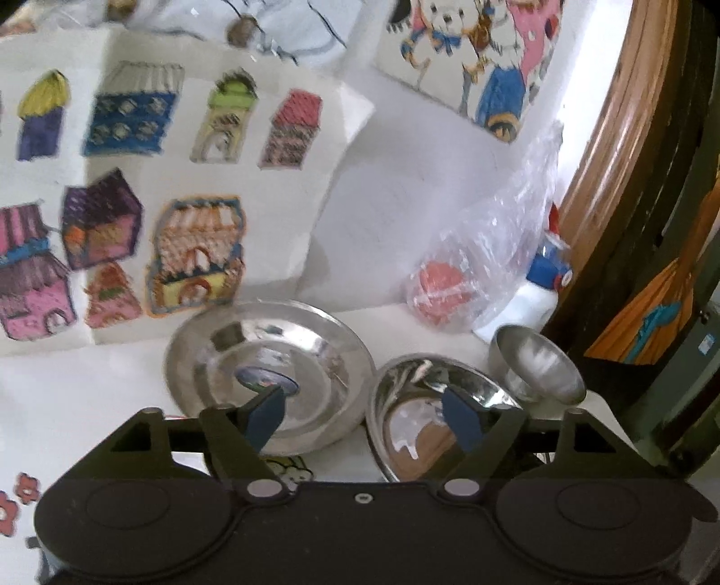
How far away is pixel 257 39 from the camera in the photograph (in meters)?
0.154

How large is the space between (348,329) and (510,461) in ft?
0.759

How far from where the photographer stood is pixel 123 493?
4.7 centimetres

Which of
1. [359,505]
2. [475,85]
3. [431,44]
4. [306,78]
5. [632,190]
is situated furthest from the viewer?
[632,190]

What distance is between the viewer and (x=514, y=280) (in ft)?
1.122

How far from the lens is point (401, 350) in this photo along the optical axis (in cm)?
34.4

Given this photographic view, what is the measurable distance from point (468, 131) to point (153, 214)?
311mm

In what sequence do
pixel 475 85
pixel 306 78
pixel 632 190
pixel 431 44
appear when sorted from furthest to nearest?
1. pixel 632 190
2. pixel 475 85
3. pixel 431 44
4. pixel 306 78

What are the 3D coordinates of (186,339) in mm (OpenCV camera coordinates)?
(-136, 22, 235)

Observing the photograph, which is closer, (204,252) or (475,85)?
(204,252)

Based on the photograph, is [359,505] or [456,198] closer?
[359,505]

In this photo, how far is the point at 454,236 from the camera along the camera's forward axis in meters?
0.360

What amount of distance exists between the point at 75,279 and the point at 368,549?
249mm

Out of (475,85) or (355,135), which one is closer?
(355,135)

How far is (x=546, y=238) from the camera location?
0.354 m

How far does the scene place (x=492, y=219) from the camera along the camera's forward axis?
321mm

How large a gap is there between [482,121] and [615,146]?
0.214 metres

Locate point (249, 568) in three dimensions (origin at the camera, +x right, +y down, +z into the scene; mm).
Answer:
(-17, 39, 38)

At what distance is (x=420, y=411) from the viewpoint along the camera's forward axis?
26.3 cm

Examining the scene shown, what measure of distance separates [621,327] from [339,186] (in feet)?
2.582

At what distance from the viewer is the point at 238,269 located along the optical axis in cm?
26.1

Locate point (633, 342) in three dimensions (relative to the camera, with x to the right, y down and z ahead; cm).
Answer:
(76.8, 9.0, 72.1)

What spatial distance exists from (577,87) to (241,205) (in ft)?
1.636
